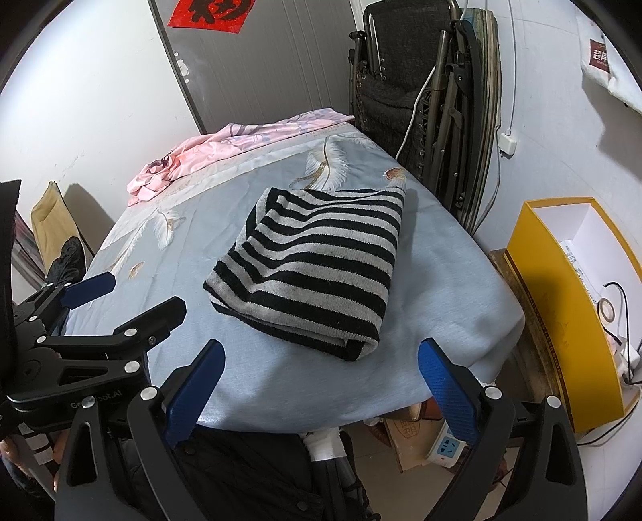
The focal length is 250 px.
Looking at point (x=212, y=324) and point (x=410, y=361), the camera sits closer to point (x=410, y=361).
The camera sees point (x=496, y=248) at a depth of 64.6 centimetres.
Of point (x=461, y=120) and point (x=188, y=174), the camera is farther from point (x=188, y=174).
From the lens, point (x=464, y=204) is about 61.3 centimetres away.
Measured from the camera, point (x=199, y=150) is 76.5 centimetres away.
